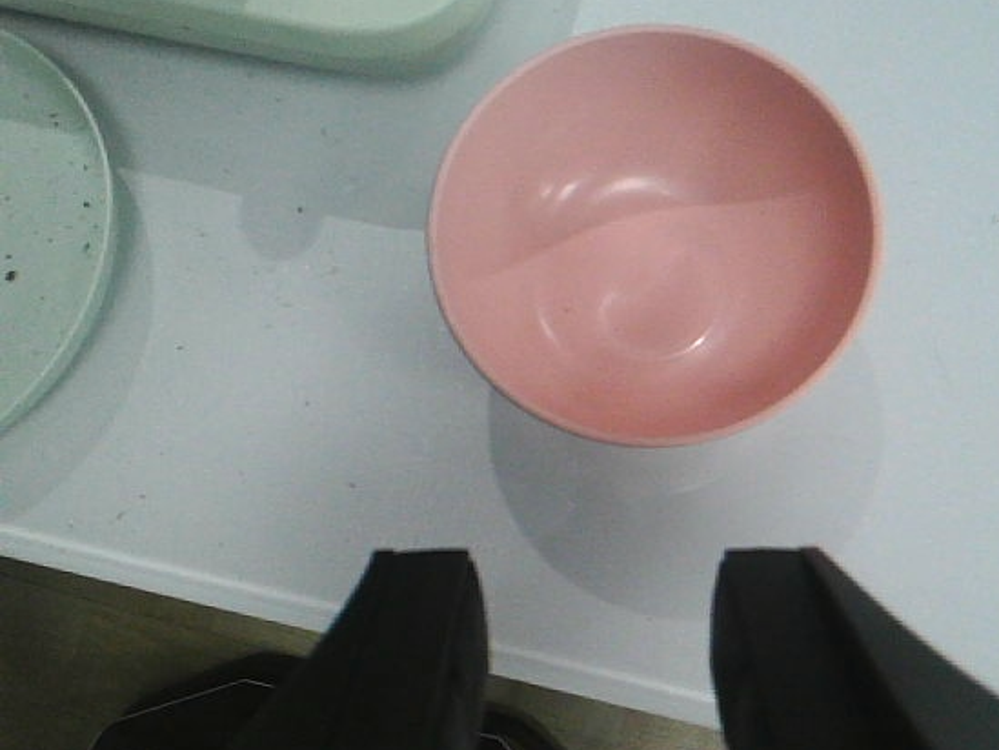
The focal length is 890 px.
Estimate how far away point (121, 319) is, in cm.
33.0
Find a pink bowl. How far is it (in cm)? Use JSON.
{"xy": [652, 219], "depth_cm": 31.7}
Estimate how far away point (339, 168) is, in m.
0.342
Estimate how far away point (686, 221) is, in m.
0.317
